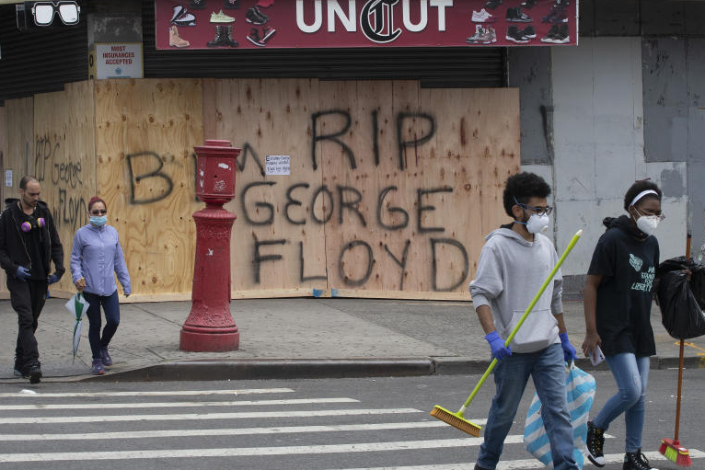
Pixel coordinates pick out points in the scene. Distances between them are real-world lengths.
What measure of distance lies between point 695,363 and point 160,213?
21.8 ft

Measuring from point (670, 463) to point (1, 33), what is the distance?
11.9 metres

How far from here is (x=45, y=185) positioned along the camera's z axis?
49.3 ft

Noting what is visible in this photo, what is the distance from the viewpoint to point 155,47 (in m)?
14.0

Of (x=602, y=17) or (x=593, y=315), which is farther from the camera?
(x=602, y=17)

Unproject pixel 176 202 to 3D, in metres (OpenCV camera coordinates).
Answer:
(-2.24, -0.41, 14.06)

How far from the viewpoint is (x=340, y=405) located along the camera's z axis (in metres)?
9.13

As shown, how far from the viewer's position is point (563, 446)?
20.4ft

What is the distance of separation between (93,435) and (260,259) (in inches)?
269

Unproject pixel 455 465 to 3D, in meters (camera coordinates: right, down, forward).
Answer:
(0.65, 1.46, 7.06)

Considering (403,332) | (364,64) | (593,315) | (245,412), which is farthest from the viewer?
(364,64)

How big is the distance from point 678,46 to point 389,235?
5.00 meters

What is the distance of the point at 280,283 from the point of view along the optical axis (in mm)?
14495

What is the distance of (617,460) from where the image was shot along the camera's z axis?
24.0 feet

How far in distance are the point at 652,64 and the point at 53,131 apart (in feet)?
27.2

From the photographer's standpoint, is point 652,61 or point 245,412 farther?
point 652,61

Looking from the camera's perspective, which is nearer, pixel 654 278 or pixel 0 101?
pixel 654 278

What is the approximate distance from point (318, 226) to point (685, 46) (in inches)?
231

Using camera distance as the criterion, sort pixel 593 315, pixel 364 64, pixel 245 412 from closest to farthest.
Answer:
pixel 593 315 < pixel 245 412 < pixel 364 64

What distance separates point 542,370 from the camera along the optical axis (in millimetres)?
6377

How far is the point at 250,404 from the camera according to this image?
9.16 meters

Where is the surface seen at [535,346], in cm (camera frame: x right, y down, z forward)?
(104, 63, 631)

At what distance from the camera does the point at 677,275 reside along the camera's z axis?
7153mm
